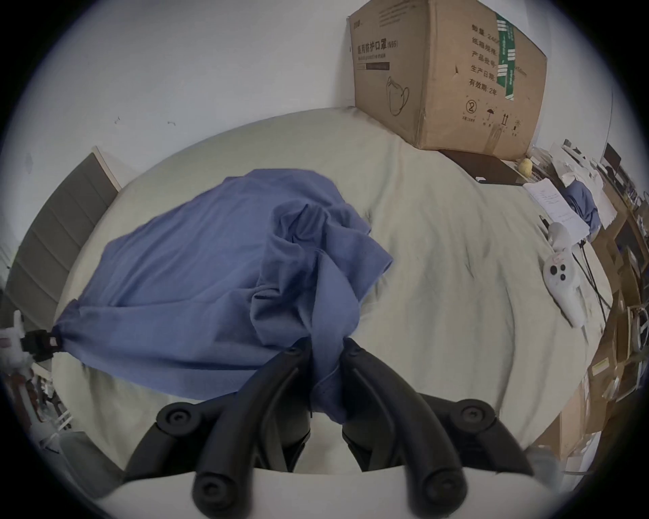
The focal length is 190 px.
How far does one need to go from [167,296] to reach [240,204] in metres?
0.18

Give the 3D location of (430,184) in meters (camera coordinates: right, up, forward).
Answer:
(0.189, 0.133, 0.291)

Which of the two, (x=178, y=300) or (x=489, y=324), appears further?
(x=178, y=300)

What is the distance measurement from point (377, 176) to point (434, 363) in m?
0.29

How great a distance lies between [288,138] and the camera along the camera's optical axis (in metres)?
0.47

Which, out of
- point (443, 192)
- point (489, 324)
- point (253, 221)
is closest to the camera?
point (489, 324)

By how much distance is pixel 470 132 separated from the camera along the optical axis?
345mm

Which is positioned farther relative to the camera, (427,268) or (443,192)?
(443,192)

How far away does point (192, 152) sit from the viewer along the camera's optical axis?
0.61m

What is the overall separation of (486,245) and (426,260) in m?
0.11

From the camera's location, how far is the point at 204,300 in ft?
0.63

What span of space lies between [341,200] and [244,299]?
0.601ft

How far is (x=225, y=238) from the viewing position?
0.800 ft

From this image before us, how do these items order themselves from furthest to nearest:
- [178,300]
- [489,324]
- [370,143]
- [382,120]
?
[382,120] → [370,143] → [178,300] → [489,324]

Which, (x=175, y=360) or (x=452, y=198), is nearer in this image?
(x=175, y=360)

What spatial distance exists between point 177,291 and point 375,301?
243 millimetres

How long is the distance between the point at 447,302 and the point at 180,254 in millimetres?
354

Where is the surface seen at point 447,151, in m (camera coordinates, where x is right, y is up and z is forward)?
(0.325, 0.285, 0.386)

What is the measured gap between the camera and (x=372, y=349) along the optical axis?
0.520 feet

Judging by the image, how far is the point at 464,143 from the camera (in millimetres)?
374

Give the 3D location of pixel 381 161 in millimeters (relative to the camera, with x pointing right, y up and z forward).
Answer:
(115, 198, 345)

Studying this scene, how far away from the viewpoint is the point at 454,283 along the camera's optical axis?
18.4 centimetres

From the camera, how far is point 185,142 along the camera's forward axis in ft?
2.32
